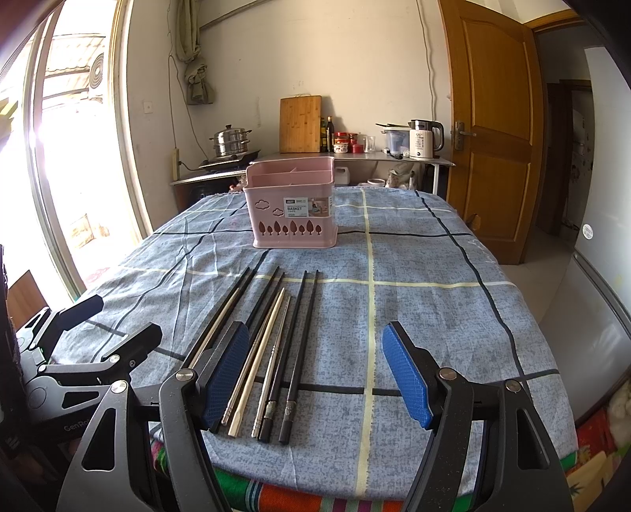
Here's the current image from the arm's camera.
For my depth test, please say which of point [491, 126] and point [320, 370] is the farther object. point [491, 126]
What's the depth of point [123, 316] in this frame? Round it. 27 centimetres
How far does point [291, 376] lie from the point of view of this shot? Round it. 20 centimetres
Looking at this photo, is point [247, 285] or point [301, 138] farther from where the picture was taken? point [301, 138]
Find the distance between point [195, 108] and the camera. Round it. 150 centimetres
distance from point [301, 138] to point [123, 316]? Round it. 164 centimetres
